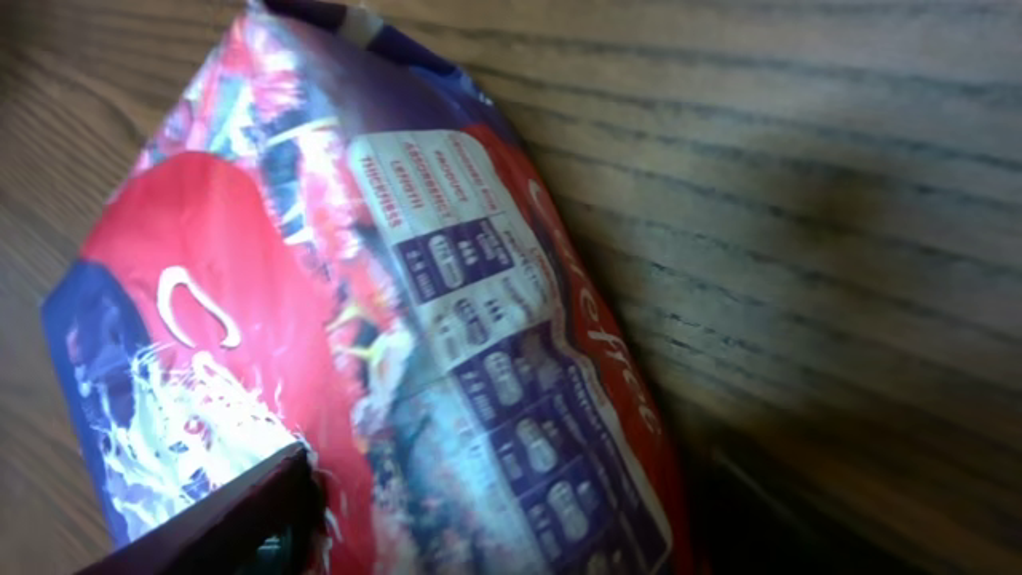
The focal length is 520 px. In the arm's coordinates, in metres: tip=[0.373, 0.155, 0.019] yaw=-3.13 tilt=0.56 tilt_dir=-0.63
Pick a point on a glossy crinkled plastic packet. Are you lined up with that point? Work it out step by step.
Glossy crinkled plastic packet: pixel (324, 294)
Where the gripper would land: (505, 475)
Offset right in the image ~ -0.014 m
Offset up in the image ~ 0.035 m
Image right, in the arm's axes = (cos(yaw), sin(yaw)) = (cos(-3.13), sin(-3.13)) = (-1.000, -0.012)
Image up, in the arm's axes = (-sin(yaw), cos(yaw)) = (0.012, -1.000)
Move = offset right * image right + offset up * image up = -0.014 * (-1.000, -0.012) + 0.035 * (0.012, -1.000) = (0.014, -0.035) m
Target = tip + move = (0.373, 0.155) + (0.014, -0.035) = (0.387, 0.120) m
Distance to move = sqrt(0.014**2 + (-0.035)**2) = 0.038 m
Lined up (within 0.02 m)? 0.038 >= 0.02, so no
